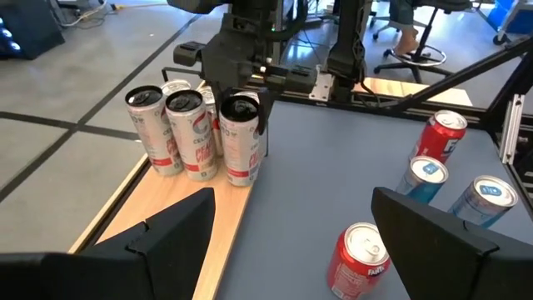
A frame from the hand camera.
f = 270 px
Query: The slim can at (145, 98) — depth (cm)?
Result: about 39.9 centimeters
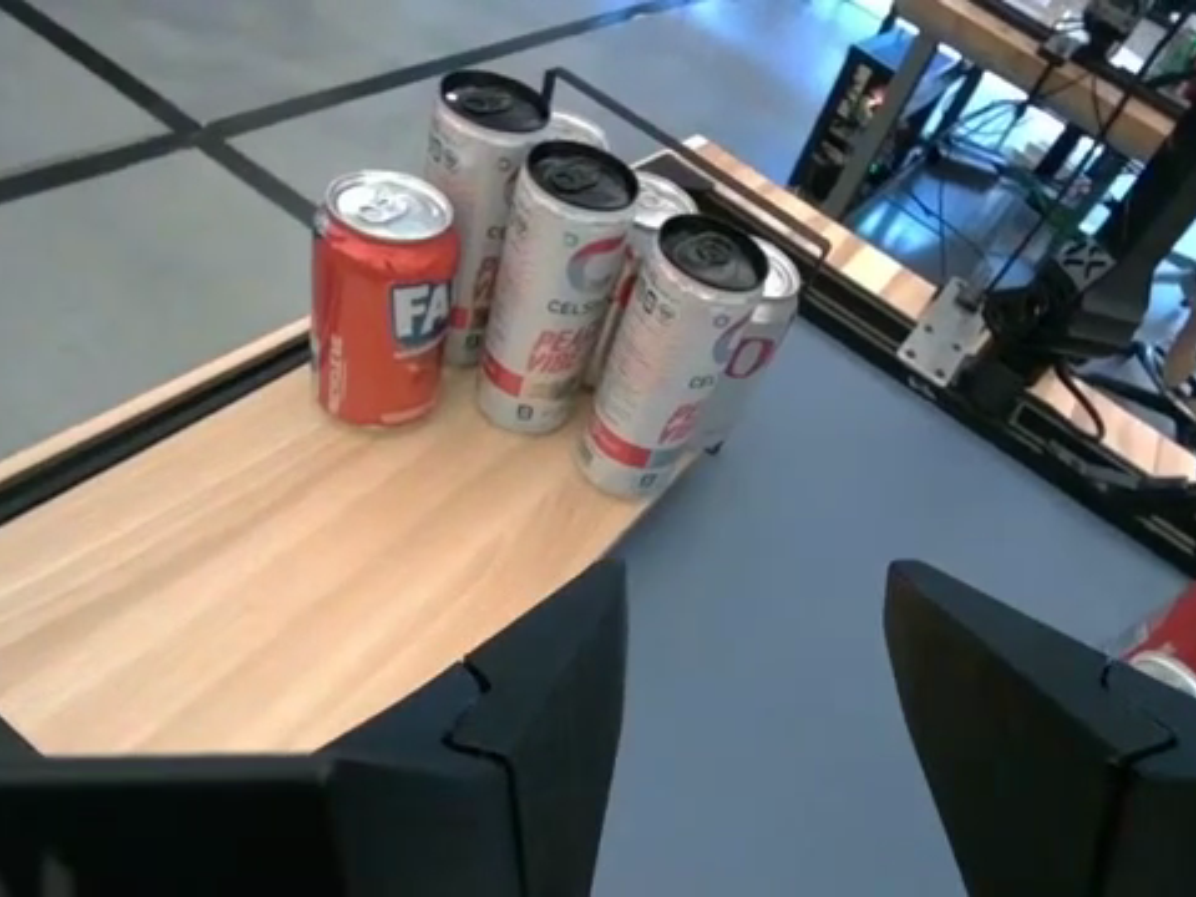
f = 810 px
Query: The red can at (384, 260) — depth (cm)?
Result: about 37.3 centimeters
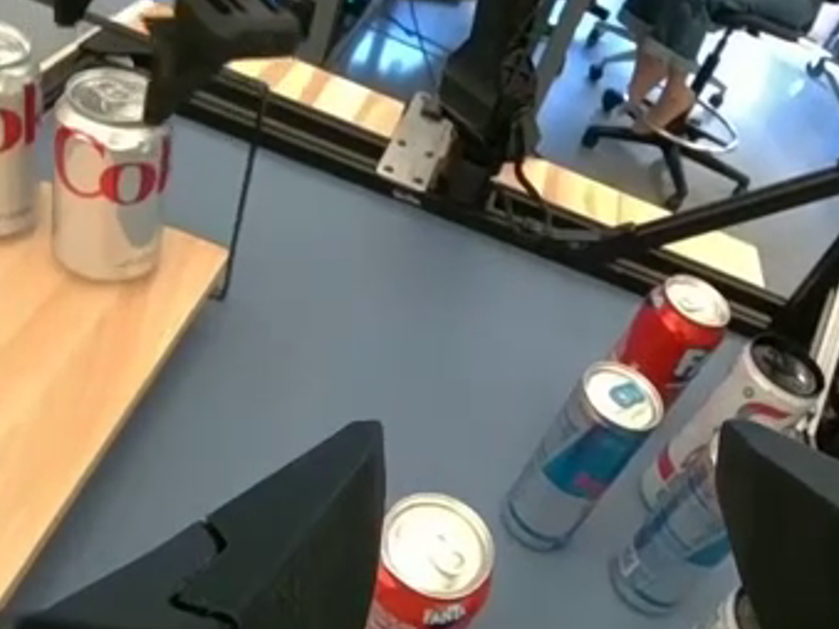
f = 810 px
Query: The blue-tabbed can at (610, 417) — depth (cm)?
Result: about 47.0 centimeters
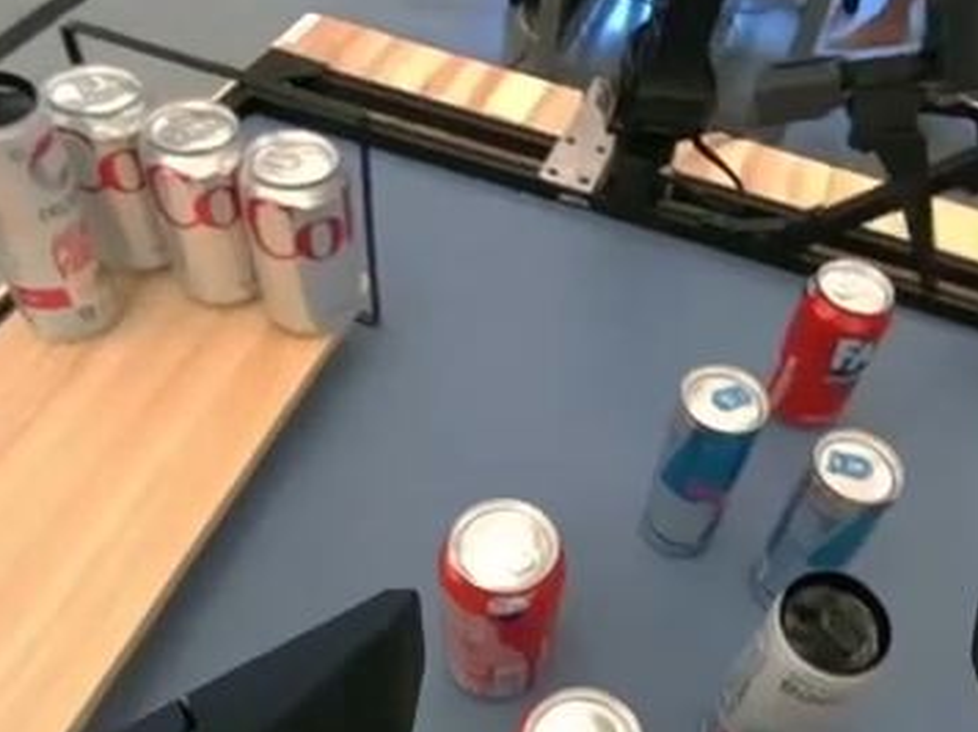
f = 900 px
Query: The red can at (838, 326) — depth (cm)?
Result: about 62.1 centimeters
